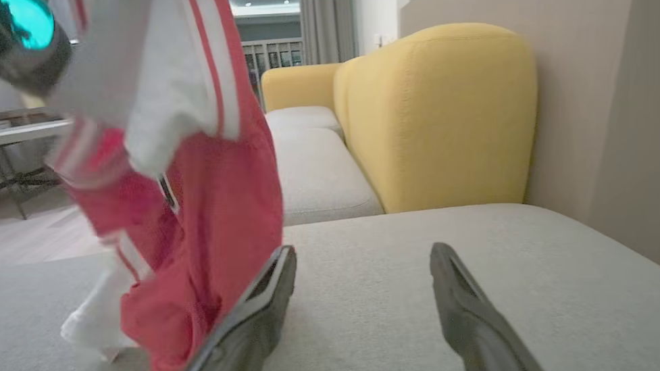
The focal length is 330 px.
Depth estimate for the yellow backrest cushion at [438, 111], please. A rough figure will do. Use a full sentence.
Relative to the camera, the yellow backrest cushion at [438, 111] sits at a depth of 66 cm.
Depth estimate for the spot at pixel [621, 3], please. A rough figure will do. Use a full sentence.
Relative to the camera, the spot at pixel [621, 3] sits at a depth of 48 cm.
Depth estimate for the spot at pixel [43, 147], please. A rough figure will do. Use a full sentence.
Relative to the camera, the spot at pixel [43, 147] sits at a depth of 314 cm.
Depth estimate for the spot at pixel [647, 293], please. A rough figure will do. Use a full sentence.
Relative to the camera, the spot at pixel [647, 293] sits at a depth of 31 cm.
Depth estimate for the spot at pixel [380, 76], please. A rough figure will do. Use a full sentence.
Relative to the camera, the spot at pixel [380, 76] sits at a depth of 81 cm.
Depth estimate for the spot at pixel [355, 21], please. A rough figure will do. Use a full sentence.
Relative to the camera, the spot at pixel [355, 21] sits at a depth of 364 cm.
